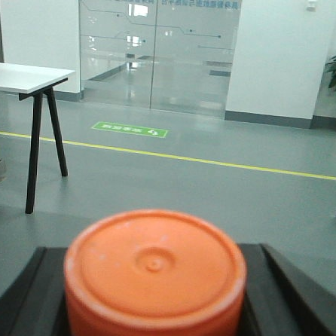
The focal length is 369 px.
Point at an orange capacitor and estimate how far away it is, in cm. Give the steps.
Location: (154, 280)
Opposite edges: (65, 285), (246, 285)
Size in pixels = 246 − 65 = 181 px
Real size ≈ 4.0 cm
Depth = focal length × real size / size in pixels = 369 × 4.0 / 181 = 8.2 cm
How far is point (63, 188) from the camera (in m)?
2.49
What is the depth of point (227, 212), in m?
2.33
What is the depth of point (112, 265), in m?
0.09
